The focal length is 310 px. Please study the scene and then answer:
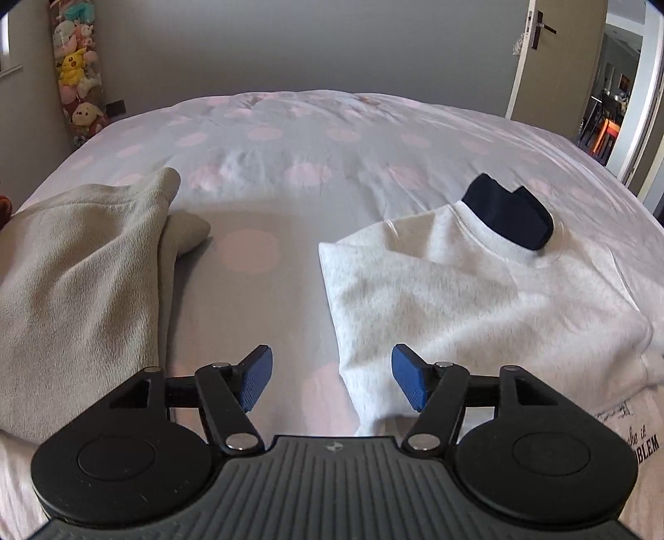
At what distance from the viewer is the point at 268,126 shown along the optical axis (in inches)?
23.09

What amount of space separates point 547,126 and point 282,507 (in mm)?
2244

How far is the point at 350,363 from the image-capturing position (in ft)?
0.754

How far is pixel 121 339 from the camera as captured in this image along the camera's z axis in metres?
0.184

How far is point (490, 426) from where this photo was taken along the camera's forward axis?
0.060 m

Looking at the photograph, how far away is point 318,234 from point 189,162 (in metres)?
0.298

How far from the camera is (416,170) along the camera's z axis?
484mm

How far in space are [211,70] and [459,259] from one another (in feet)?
5.422

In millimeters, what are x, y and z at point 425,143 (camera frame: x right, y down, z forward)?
(190, -282, 581)

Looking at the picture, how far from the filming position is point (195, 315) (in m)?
0.264

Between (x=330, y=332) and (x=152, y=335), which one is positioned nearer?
(x=152, y=335)

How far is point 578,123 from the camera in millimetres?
1474

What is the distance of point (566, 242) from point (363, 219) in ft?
1.009

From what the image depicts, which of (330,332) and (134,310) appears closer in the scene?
(134,310)

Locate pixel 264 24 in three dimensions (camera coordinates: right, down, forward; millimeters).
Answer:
(-352, -1287, 1150)

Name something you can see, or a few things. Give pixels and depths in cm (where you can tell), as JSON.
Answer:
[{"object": "open doorway", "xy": [613, 104]}, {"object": "bed", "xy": [257, 232], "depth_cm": 34.4}]

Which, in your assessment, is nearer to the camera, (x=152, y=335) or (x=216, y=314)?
(x=152, y=335)

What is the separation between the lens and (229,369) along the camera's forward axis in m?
0.100
